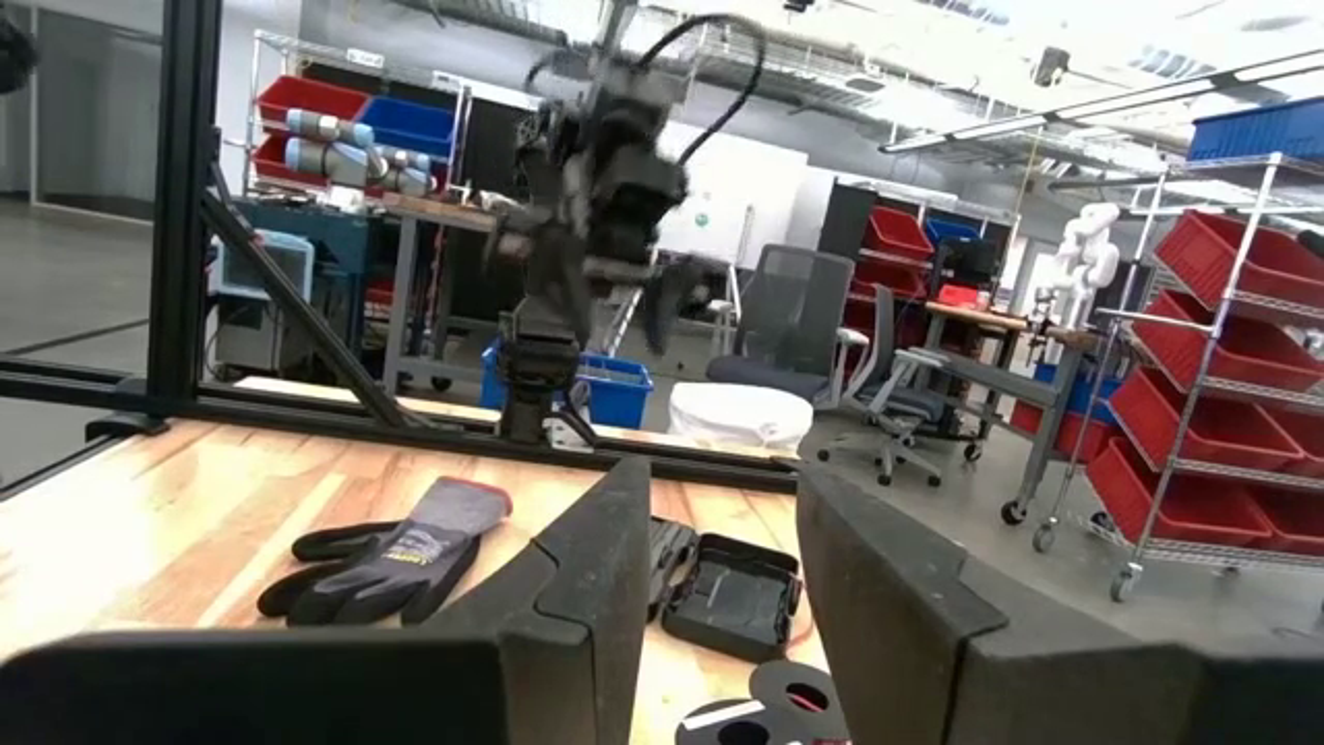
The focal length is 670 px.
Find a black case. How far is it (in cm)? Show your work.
Position in the image: (733, 603)
Endpoints: (682, 580), (791, 614)
Size in pixels = sqrt((791 - 682)^2 + (614 - 580)^2) = 114 px
Real size ≈ 9.0 cm
Distance = focal length * real size / size in pixels = 670 * 9.0 / 114 = 52.9 cm
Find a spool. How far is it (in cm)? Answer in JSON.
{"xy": [793, 686], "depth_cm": 39.4}
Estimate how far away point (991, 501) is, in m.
3.53
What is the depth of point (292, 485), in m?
0.59
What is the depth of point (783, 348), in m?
3.23
